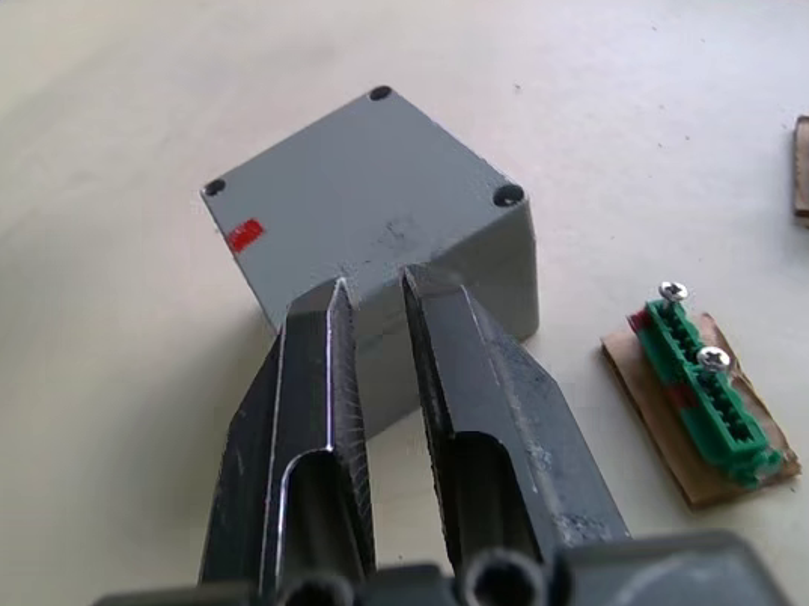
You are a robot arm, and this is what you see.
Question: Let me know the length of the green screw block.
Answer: 4.9 cm

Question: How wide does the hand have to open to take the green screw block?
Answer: 1.4 cm

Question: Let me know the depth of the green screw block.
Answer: 13.3 cm

